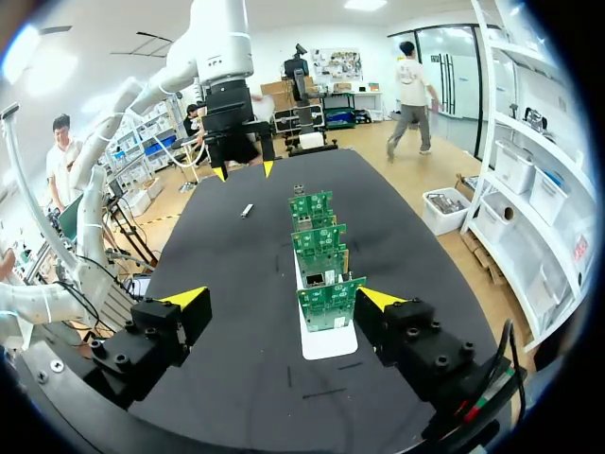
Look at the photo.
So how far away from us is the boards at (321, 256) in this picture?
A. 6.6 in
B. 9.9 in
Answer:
B.
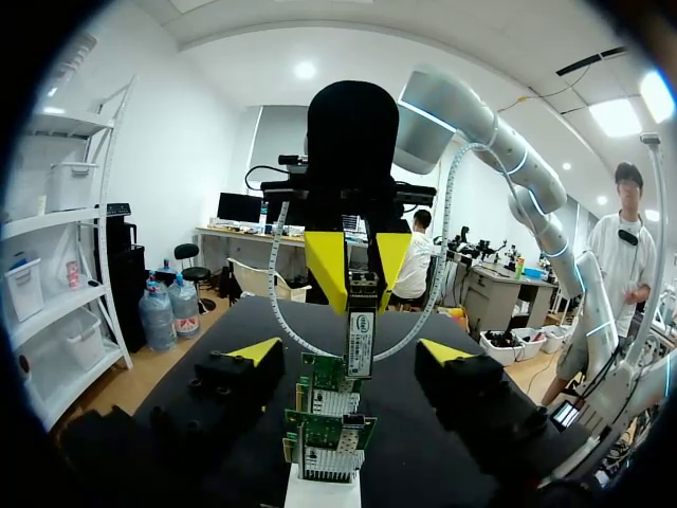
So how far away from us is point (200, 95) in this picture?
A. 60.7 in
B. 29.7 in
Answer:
A.
